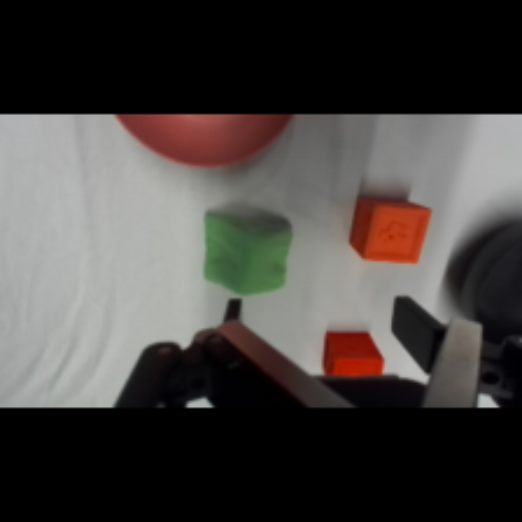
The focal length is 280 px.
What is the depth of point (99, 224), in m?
0.324
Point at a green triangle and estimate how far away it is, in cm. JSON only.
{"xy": [245, 248], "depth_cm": 27.9}
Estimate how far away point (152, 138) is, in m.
0.246
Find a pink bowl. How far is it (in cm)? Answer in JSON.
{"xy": [203, 138], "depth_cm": 27.6}
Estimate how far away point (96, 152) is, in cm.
29.7
